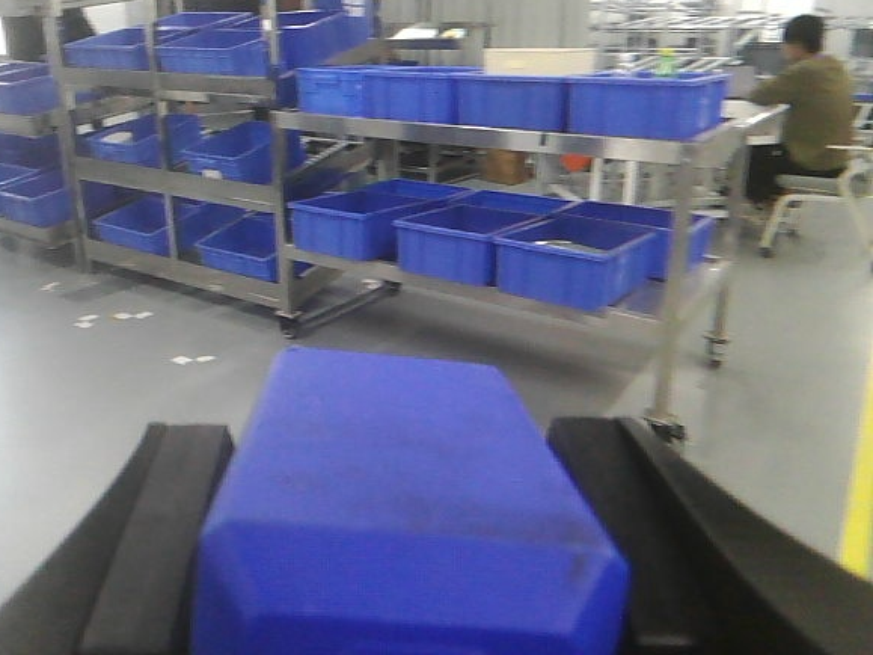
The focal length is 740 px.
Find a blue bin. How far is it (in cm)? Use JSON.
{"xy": [587, 276], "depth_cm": 198.9}
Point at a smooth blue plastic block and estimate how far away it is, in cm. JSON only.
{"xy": [445, 243], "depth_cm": 223.0}
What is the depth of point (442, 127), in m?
2.26
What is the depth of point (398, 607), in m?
0.07
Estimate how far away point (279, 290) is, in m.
2.80
